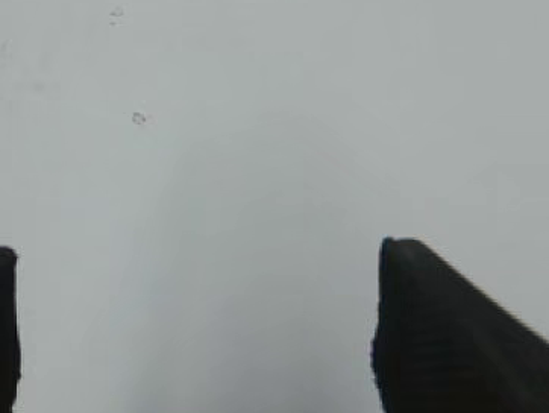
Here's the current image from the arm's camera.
Is the spot at column 222, row 412 nearer to the point the photo was taken from than the spot at column 316, row 29?
A. Yes
B. No
=> A.
